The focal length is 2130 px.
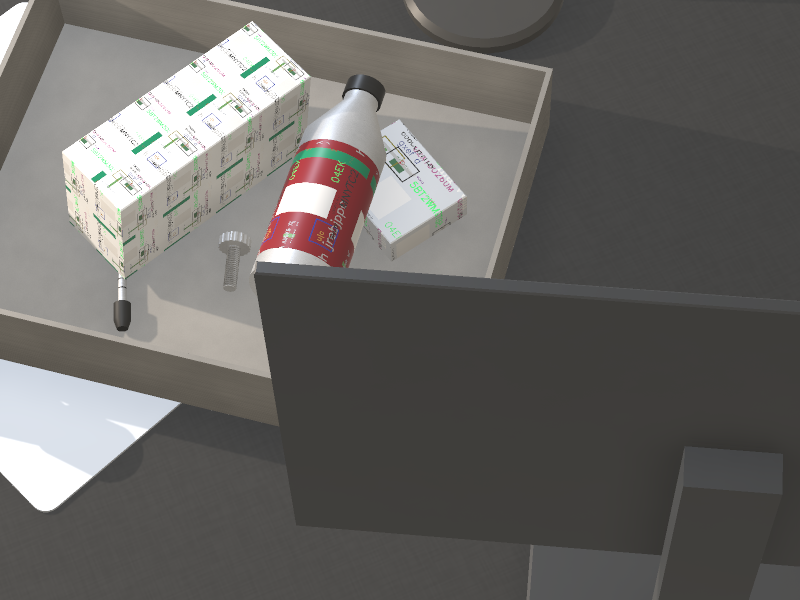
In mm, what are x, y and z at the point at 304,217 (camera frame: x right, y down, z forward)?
(-67, -58, 1492)

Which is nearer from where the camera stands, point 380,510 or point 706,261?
point 380,510

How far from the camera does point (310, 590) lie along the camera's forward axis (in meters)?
1.46

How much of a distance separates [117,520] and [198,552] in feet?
0.21

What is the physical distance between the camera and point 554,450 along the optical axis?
1227 mm

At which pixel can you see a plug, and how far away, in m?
(122,307), 1.556 m

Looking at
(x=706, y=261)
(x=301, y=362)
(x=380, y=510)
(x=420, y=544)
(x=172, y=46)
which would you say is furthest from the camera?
(x=172, y=46)

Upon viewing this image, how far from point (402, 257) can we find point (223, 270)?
13.3 centimetres

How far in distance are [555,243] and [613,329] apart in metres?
0.50

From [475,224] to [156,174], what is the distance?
251mm

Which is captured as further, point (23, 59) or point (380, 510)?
point (23, 59)

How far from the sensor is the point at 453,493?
50.93 inches

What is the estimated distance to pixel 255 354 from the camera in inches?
60.98

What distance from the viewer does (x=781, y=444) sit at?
3.908 feet

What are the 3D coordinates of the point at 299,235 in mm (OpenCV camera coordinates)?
(-70, -45, 1484)

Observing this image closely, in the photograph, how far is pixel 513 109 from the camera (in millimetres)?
1631

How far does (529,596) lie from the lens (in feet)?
4.75

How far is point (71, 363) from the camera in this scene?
1.53m

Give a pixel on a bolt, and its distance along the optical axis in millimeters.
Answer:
(233, 252), 1574 millimeters
